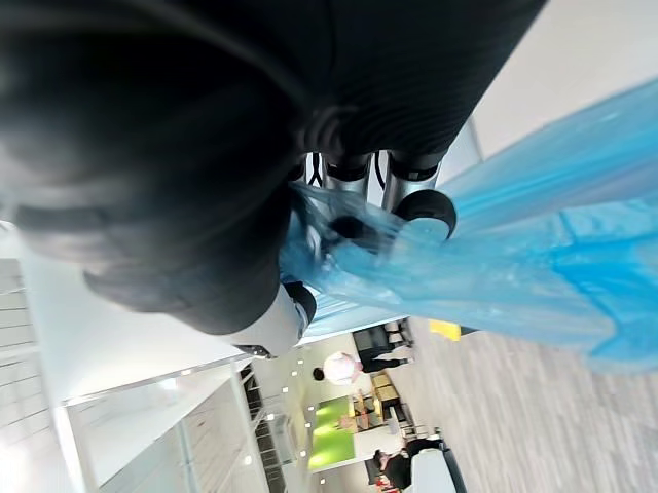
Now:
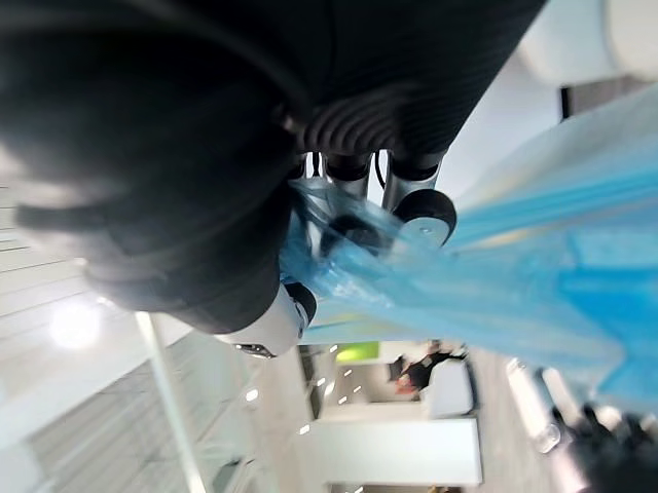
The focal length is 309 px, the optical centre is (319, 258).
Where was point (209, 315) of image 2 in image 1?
on the gripper
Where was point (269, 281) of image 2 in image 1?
on the gripper
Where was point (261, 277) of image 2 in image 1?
on the gripper
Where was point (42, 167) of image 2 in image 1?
on the gripper
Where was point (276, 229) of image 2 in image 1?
on the gripper
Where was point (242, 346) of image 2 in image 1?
on the gripper
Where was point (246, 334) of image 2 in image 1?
on the gripper
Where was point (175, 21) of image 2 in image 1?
on the gripper
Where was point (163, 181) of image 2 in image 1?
on the gripper
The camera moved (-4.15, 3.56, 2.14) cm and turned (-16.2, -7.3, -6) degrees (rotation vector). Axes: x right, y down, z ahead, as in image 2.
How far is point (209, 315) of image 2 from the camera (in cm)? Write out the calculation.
Match in image 1: it moves with the camera, so can't triangulate
Estimated depth ≈ 6.9 cm
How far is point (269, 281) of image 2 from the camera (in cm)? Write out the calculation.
Match in image 1: it moves with the camera, so can't triangulate
Estimated depth ≈ 7.5 cm
